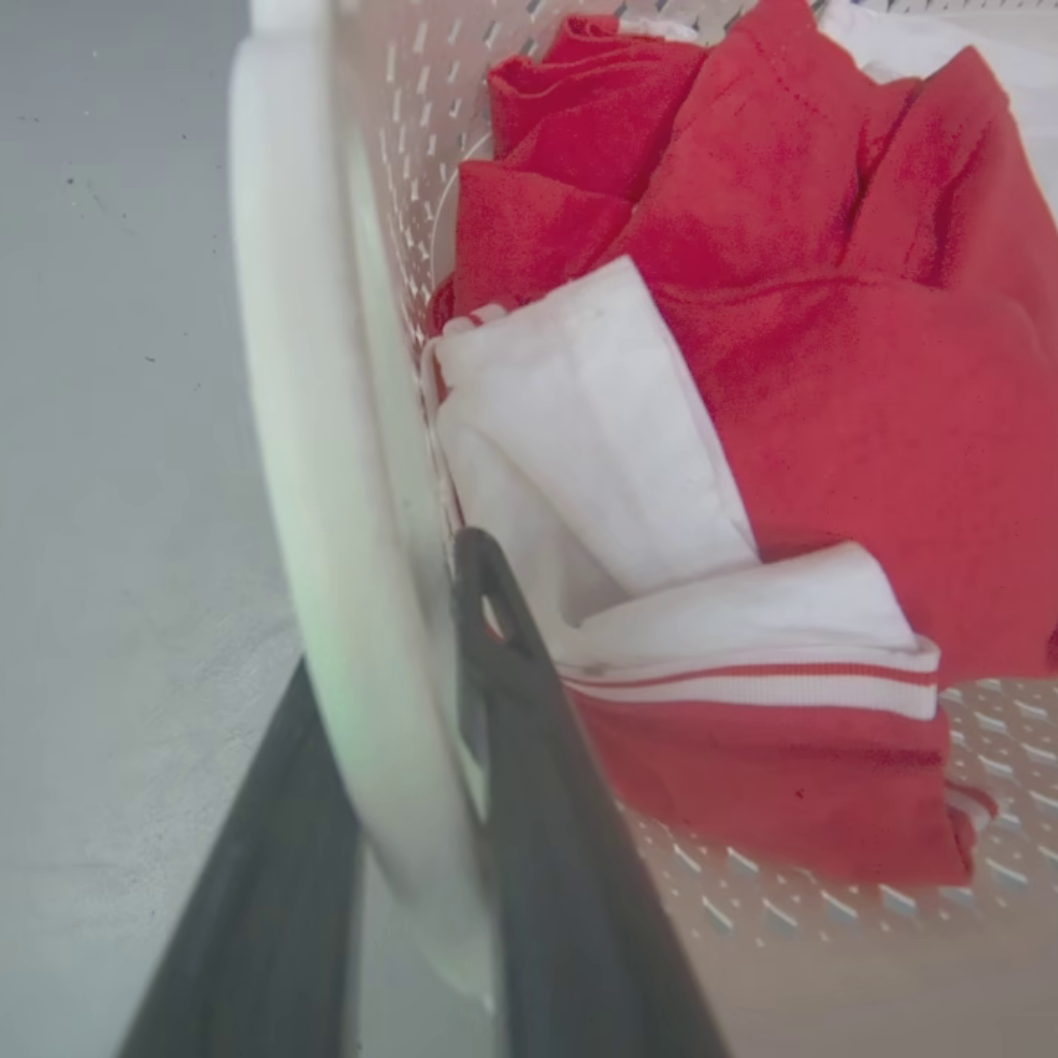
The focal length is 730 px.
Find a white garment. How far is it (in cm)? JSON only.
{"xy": [575, 435], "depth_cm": 15.3}
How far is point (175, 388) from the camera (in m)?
0.258
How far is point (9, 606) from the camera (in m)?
0.262
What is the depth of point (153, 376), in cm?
25.8
